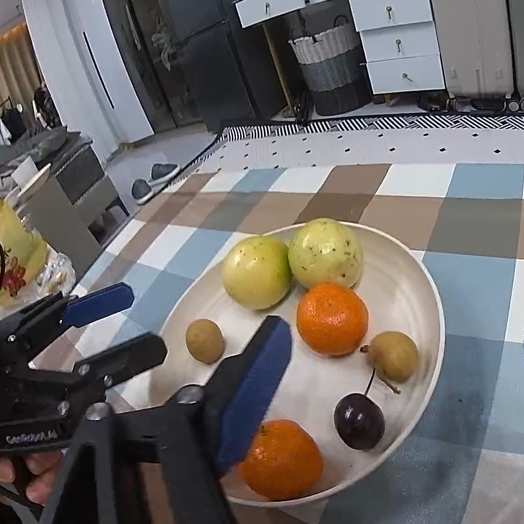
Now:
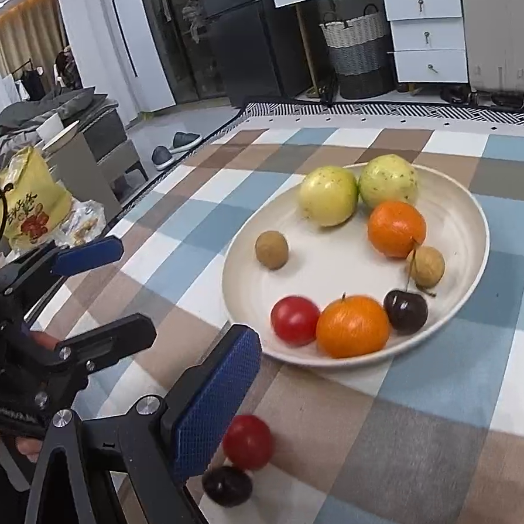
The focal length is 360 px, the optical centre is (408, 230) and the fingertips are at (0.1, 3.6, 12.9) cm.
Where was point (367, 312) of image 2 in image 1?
[288, 452]
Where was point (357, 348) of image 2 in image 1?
[284, 489]
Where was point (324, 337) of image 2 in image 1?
[248, 474]
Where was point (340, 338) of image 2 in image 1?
[264, 481]
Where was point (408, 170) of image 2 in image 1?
[342, 240]
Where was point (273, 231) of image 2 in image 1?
[203, 319]
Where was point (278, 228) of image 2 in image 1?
[208, 315]
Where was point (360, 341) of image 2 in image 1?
[285, 483]
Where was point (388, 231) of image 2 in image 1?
[317, 329]
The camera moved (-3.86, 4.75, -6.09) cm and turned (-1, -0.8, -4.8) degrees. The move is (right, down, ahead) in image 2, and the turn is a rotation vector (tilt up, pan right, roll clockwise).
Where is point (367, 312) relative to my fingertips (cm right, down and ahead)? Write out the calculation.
Match in image 1: (288, 452)
Lens distortion: too large to triangulate
Depth ≈ 20.1 cm
Right of the camera ≈ -2.4 cm
Down from the camera ≈ 4.7 cm
From the fingertips = (right, down, depth) - fingertips = (-2.4, 4.7, 20.1) - (0.1, 3.6, 12.9) = (-2.5, 1.1, 7.2) cm
Between the fingers? no
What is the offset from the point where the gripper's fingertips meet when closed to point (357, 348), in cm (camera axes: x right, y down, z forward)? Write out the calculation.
Match in image 1: (284, 489)
Lens distortion: too large to triangulate
Depth ≈ 19.4 cm
Right of the camera ≈ -2.9 cm
Down from the camera ≈ 6.6 cm
From the fingertips = (right, down, depth) - fingertips = (-2.9, 6.6, 19.4) - (0.1, 3.6, 12.9) = (-3.0, 3.0, 6.5) cm
Between the fingers? no
